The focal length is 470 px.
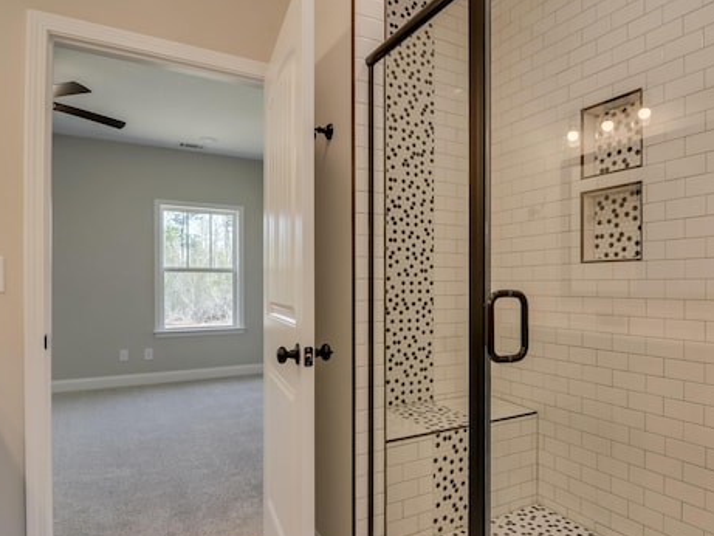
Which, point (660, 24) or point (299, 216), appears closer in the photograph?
point (299, 216)

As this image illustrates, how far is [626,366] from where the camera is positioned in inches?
80.8

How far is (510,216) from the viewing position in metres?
1.93

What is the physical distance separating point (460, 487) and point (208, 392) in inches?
162

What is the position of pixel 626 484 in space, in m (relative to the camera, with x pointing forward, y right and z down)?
(1.99, 1.22, 0.98)

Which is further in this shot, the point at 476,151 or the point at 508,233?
the point at 508,233

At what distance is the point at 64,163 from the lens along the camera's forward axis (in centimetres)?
533

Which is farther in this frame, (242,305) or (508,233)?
(242,305)

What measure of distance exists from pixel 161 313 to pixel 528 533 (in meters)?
4.86

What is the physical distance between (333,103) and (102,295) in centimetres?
454

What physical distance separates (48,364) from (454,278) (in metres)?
1.58

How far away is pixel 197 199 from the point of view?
5904 mm

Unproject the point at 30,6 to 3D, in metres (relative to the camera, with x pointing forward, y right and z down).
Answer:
(1.89, -1.17, -0.94)

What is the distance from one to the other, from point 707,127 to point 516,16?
3.21 feet

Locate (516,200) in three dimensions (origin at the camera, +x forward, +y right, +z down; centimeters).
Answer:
(210, 73, -30)

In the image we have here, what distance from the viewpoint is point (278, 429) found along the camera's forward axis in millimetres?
1850

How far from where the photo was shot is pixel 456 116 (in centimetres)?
180

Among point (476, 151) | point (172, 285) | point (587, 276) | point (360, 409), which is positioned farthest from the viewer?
point (172, 285)

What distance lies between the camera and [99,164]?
5473 millimetres

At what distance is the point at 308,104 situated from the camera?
4.87ft

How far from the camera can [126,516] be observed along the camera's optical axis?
8.01 ft

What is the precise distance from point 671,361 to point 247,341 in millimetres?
5090

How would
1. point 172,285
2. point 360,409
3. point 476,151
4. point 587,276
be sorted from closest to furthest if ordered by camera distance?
point 476,151, point 360,409, point 587,276, point 172,285
